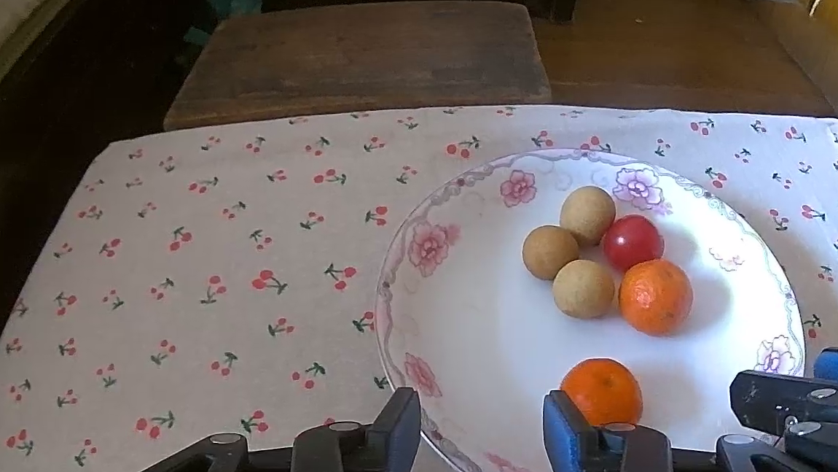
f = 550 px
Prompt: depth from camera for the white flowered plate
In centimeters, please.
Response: about 24 centimeters

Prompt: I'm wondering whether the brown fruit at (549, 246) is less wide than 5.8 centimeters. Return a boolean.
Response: true

